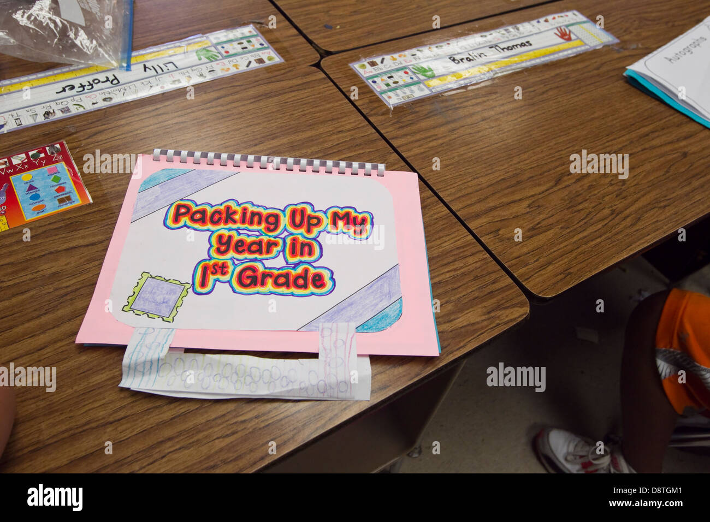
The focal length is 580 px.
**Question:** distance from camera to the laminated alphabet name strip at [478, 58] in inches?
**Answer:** 30.5 inches

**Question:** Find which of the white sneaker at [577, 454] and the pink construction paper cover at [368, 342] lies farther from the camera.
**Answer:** the white sneaker

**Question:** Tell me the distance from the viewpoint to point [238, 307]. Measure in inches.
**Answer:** 20.5 inches

